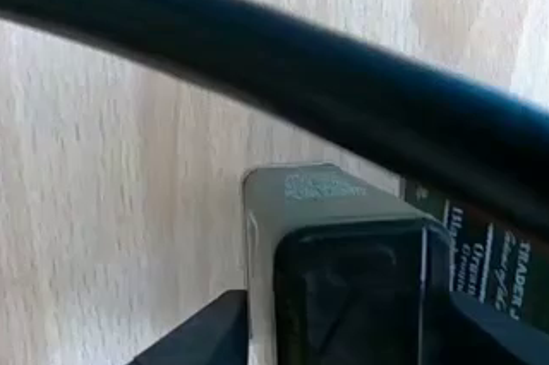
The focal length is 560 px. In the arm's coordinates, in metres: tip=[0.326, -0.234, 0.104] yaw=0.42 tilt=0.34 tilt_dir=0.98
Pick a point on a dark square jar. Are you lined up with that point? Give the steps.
Dark square jar: at (352, 343)
Spot straight below the gripper: (350, 312)
Offset right in the picture ≈ -0.005 m
Offset up in the picture ≈ 0.000 m
Picture right, in the arm's axes = (cos(yaw), sin(yaw)) = (cos(0.42), sin(0.42)) = (0.913, 0.408)
Picture up, in the arm's axes = (-sin(yaw), cos(yaw)) = (-0.408, 0.913)
Move = offset right × picture right + offset up × picture up = -0.005 × (0.913, 0.408) + 0.000 × (-0.408, 0.913) = (-0.005, -0.002) m
New position = tip + move = (0.326, -0.234) + (-0.005, -0.002) = (0.321, -0.236) m
Length of the move = √((-0.005)² + (-0.002)²) = 0.005 m
Lined up (within 0.02 m)? 0.005 < 0.02, so yes
